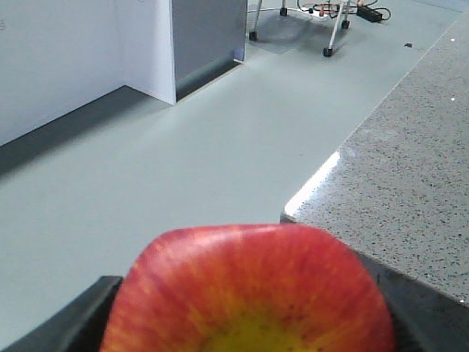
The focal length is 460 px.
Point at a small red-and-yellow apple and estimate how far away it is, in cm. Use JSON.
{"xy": [247, 294], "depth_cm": 6.1}
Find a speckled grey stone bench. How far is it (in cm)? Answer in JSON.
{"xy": [450, 154], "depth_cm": 51.4}
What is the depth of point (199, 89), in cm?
233.3
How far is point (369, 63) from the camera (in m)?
2.70
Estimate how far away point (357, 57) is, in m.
2.75
